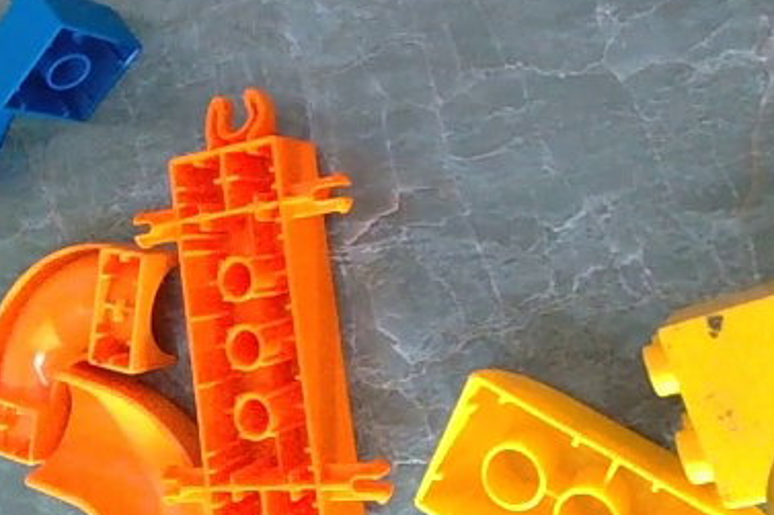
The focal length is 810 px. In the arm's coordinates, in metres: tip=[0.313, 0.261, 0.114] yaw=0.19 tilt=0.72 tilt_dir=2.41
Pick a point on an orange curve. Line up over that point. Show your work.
Orange curve: at (101, 477)
Where the gripper would land: (568, 357)
Offset right in the picture ≈ -0.121 m
Offset up in the picture ≈ -0.038 m
Picture right, in the arm's axes = (cos(yaw), sin(yaw)) = (cos(0.19), sin(0.19)) = (0.982, 0.189)
Picture up, in the arm's axes = (-sin(yaw), cos(yaw)) = (-0.189, 0.982)
Move = offset right × picture right + offset up × picture up = -0.121 × (0.982, 0.189) + (-0.038) × (-0.189, 0.982) = (-0.112, -0.060) m
New position = tip + move = (0.313, 0.261) + (-0.112, -0.060) = (0.201, 0.201) m
Distance to move = √((-0.112)² + (-0.060)²) = 0.127 m
Already lined up (within 0.02 m)? 0.127 ≥ 0.02, so no
